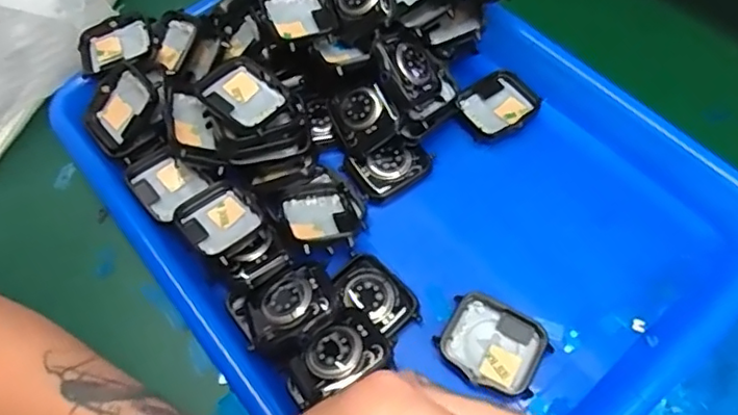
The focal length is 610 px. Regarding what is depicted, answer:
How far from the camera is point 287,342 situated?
0.276 meters

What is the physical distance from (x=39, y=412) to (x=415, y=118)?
219 mm

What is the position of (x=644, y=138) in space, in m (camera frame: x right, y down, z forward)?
(0.149, -0.038, 0.329)

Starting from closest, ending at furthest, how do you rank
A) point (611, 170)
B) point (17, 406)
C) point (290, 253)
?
1. point (17, 406)
2. point (290, 253)
3. point (611, 170)

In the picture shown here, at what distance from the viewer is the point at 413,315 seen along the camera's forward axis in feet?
0.980

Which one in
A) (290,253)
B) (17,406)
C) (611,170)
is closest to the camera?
(17,406)

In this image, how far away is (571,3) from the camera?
0.627 metres

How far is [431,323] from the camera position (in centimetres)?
30.1

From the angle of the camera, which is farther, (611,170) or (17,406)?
(611,170)

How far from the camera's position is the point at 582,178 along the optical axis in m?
0.334

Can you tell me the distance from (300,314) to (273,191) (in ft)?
0.234

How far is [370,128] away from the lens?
1.076ft

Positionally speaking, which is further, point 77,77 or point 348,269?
point 77,77

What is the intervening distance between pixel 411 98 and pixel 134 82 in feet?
0.509

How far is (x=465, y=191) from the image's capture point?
0.343 m

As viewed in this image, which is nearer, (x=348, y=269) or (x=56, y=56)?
(x=348, y=269)

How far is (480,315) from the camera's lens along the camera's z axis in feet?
0.981

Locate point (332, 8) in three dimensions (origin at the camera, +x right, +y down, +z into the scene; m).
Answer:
(-0.021, -0.114, 0.339)

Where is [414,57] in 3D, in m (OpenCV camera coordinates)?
(0.025, -0.083, 0.330)

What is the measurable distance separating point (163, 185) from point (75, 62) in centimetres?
10.3

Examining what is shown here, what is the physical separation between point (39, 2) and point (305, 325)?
0.228 m

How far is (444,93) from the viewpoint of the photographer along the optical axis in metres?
0.338

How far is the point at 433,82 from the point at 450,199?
66 millimetres
